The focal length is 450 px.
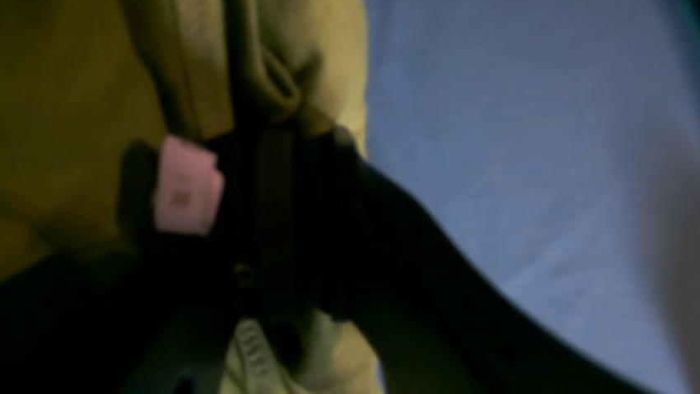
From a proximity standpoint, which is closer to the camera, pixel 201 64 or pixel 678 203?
pixel 201 64

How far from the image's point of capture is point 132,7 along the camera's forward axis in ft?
0.325

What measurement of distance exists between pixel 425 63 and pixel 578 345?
0.146 m

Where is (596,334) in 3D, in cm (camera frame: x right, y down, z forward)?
(11.1, 6.3, 22.1)

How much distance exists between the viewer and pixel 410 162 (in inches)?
6.38

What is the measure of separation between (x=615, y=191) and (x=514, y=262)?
0.064m

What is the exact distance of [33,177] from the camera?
0.094m

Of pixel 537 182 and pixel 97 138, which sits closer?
pixel 97 138

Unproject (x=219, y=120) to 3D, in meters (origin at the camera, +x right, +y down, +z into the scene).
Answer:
(-0.032, -0.019, 0.109)

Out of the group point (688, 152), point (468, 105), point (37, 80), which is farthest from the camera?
point (688, 152)

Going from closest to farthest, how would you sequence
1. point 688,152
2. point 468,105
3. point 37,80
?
point 37,80
point 468,105
point 688,152

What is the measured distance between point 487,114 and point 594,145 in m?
0.062

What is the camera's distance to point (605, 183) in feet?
0.695

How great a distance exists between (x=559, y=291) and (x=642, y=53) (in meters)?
0.113

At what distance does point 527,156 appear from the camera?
0.616 ft

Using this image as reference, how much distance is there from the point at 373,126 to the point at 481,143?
4.7 centimetres

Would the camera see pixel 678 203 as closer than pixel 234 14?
No

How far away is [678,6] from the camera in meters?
0.223

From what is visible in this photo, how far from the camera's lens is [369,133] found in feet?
0.502

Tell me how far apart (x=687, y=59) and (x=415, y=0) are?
0.157 meters

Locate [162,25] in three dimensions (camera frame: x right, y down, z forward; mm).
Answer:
(-44, -40, 100)

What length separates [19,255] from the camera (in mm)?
95

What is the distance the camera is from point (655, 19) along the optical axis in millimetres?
216
